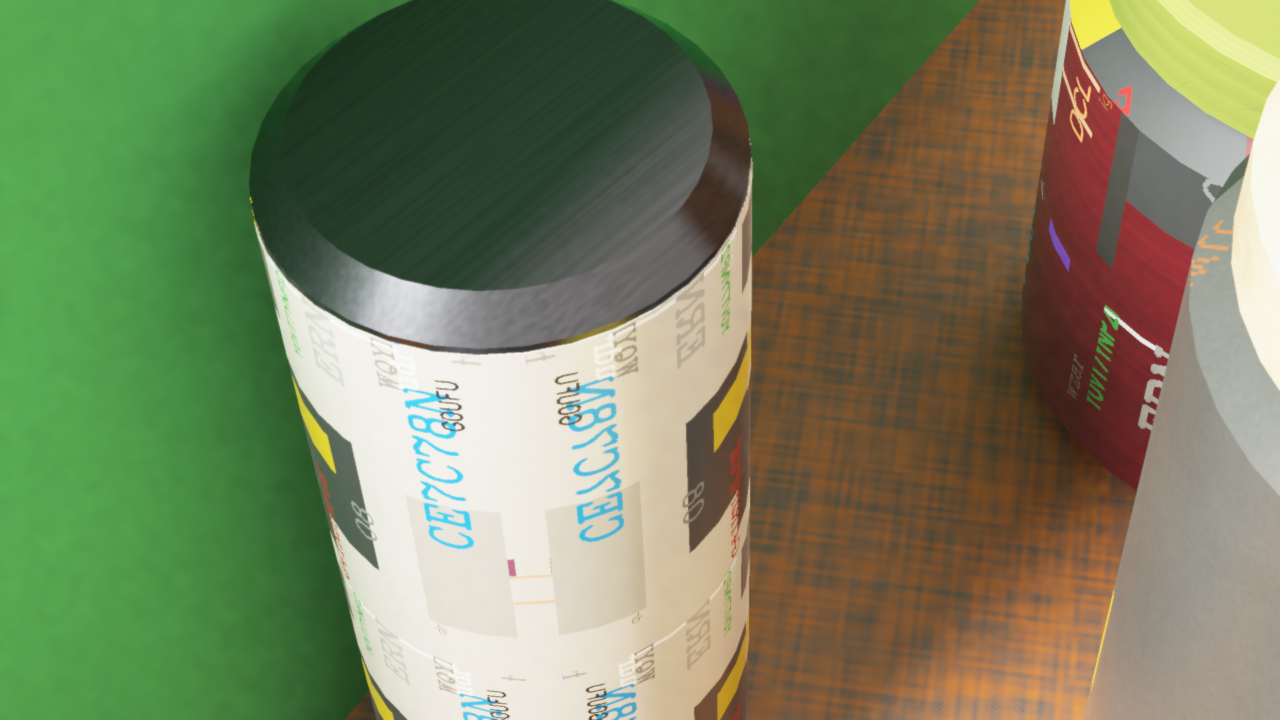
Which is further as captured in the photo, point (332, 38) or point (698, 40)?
point (698, 40)

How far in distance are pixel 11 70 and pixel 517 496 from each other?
6.8cm

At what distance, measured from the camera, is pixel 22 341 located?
0.237m

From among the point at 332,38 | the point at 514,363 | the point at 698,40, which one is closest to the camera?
the point at 514,363

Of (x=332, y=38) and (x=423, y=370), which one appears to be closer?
(x=423, y=370)

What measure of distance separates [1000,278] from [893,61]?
0.160 feet

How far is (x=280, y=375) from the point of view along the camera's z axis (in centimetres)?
28.4

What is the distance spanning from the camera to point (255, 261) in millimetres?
268

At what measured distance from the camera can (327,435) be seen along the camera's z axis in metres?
0.247

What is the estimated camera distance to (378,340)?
223 mm

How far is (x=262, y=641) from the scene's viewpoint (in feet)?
1.019

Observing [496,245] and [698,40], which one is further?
[698,40]

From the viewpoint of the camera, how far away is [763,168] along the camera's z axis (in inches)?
15.22

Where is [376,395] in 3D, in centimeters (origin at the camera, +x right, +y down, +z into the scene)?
(-2.7, 0.4, 23.1)

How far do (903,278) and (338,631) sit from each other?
0.411ft

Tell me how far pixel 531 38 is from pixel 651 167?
0.077ft

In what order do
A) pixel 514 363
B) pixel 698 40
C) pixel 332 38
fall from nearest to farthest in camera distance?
pixel 514 363, pixel 332 38, pixel 698 40

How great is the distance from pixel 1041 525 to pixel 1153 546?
110mm

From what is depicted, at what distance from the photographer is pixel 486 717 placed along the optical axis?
0.277 m

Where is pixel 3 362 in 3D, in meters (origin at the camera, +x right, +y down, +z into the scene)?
(-0.067, 0.000, 0.236)

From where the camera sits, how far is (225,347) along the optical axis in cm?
27.0

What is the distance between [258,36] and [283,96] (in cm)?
1.1

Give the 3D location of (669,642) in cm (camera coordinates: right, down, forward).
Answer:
(0.4, 3.4, 27.2)
